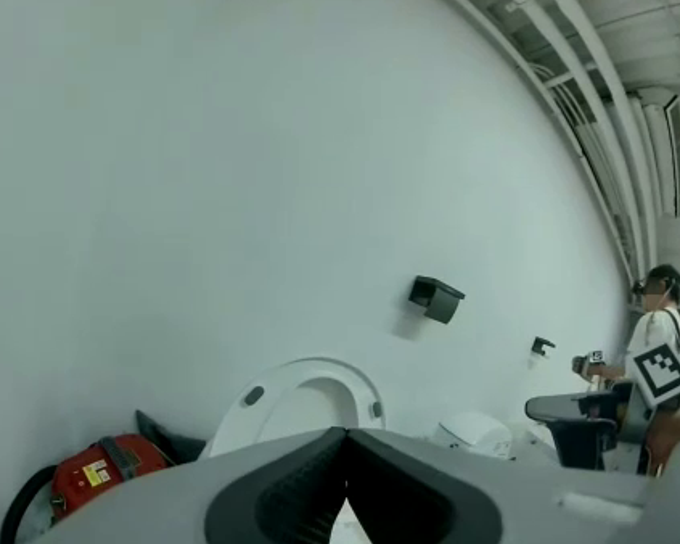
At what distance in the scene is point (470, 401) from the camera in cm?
109.8

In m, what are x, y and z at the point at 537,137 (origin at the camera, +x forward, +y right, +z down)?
(1.183, 1.192, -0.877)

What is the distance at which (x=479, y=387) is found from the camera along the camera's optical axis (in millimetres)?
1117

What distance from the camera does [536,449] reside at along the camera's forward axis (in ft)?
3.496

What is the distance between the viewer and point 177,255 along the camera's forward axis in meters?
0.618

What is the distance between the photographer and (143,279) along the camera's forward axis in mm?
585

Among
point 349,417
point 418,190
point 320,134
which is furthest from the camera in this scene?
point 418,190

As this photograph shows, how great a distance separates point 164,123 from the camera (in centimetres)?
57.7

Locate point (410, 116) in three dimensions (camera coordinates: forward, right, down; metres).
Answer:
(0.855, 0.262, -0.601)

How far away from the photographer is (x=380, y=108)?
80.9 centimetres

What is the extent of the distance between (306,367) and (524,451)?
1.802 m

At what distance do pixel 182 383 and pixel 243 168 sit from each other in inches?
26.34

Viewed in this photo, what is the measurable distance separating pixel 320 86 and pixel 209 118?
366mm

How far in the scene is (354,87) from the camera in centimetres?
77.0

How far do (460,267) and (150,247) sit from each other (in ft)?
3.667

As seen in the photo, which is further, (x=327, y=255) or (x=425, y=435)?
(x=425, y=435)

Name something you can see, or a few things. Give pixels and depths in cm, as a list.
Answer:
- raised seat [299,393]: 42.5 cm

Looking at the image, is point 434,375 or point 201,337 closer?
point 201,337
